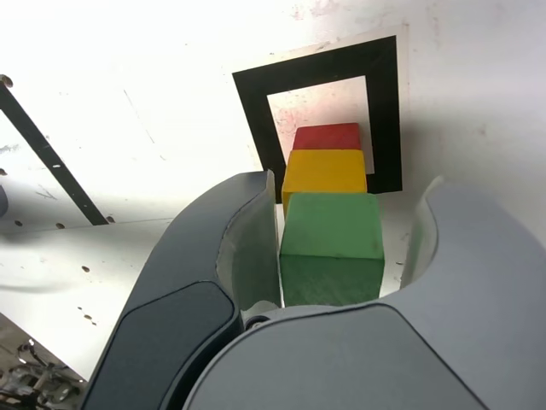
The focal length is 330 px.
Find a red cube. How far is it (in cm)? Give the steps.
Pixel: (327, 137)
Endpoints: (294, 136), (359, 136)
Size in the image = 359 - 294 = 65 px
Physical size: about 4.1 cm
Distance from the camera = focal length * physical size / size in the image = 330 * 4.1 / 65 = 20.8 cm
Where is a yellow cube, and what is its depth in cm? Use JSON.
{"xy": [324, 171], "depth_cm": 17.0}
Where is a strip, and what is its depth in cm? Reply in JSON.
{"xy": [43, 153], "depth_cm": 27.8}
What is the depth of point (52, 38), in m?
0.213
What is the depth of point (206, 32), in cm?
19.5
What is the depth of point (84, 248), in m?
0.356
